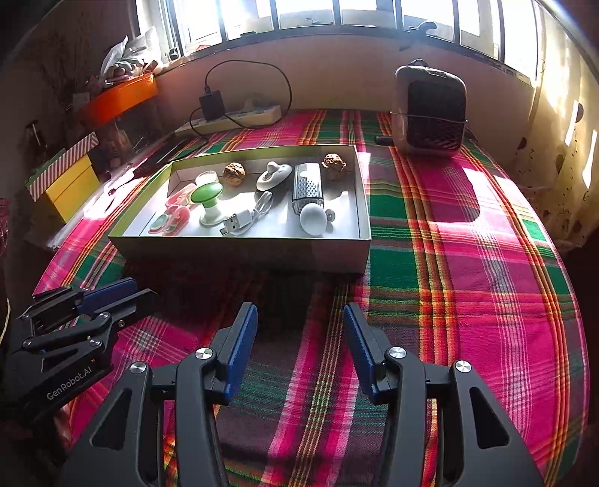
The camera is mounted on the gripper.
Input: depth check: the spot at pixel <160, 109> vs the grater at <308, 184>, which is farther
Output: I'd go with the spot at pixel <160, 109>.
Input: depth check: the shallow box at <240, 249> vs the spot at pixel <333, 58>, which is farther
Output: I'd go with the spot at pixel <333, 58>.
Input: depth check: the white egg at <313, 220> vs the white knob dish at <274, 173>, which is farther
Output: I'd go with the white knob dish.
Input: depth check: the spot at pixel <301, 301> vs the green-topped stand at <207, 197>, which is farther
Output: I'd go with the green-topped stand at <207, 197>.
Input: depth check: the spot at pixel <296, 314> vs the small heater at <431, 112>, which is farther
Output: I'd go with the small heater at <431, 112>.
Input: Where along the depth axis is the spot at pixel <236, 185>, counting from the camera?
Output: Estimated at 259 millimetres.
